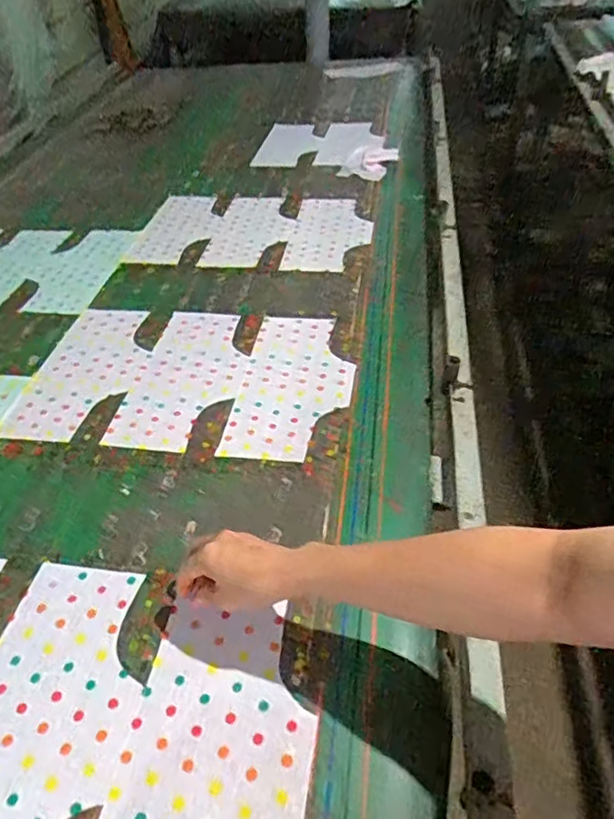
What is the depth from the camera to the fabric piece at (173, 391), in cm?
91.0
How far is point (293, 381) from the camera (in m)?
0.882
